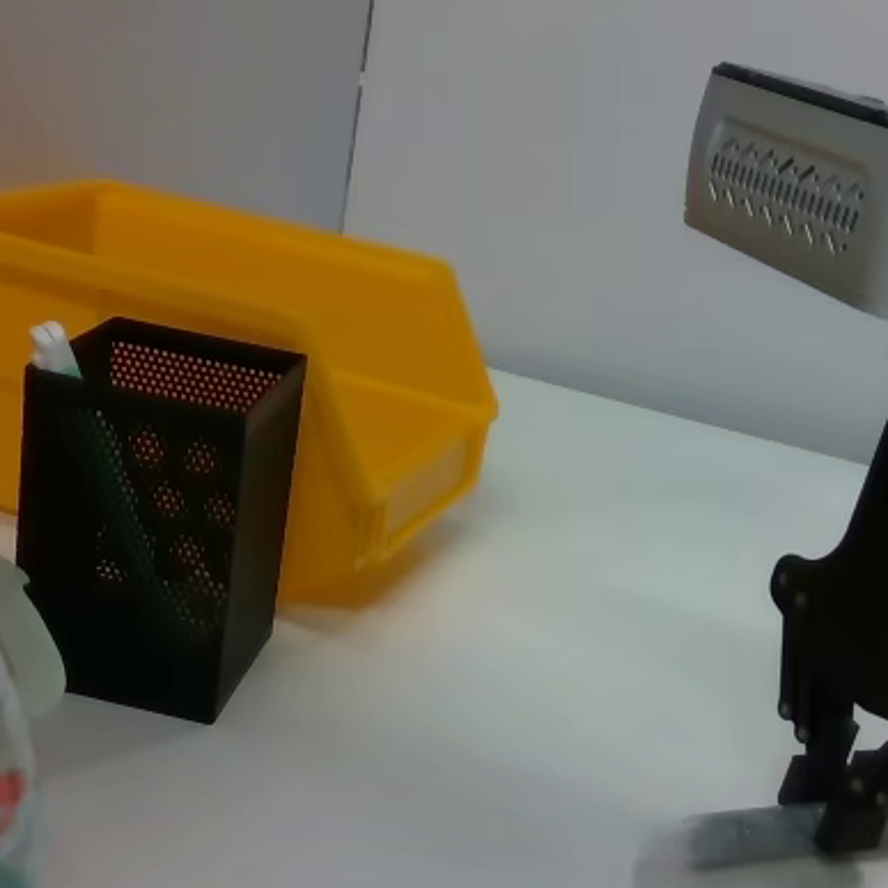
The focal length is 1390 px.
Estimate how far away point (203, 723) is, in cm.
45.6
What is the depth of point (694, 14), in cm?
82.8
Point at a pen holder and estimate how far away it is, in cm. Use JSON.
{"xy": [157, 460], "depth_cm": 42.8}
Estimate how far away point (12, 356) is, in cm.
55.3
